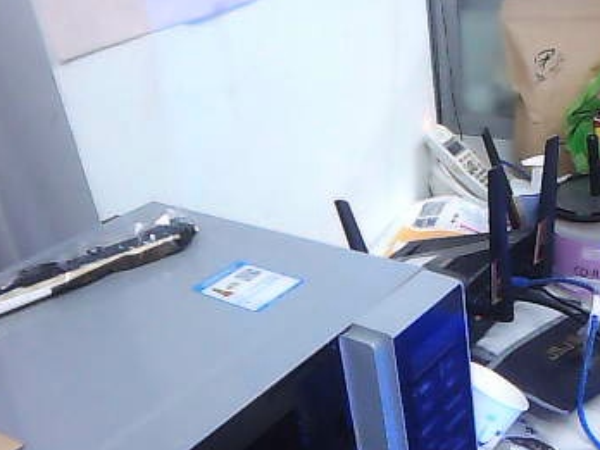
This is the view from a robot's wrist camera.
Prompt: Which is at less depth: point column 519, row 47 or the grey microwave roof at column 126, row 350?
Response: the grey microwave roof at column 126, row 350

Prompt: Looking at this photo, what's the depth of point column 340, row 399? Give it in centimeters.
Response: 47.4 cm

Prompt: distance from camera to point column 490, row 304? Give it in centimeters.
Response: 84.7 cm

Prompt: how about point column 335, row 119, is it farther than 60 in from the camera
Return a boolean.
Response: false

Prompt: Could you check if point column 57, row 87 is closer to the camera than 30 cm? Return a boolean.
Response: false

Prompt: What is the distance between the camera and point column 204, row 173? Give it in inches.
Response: 35.1 in

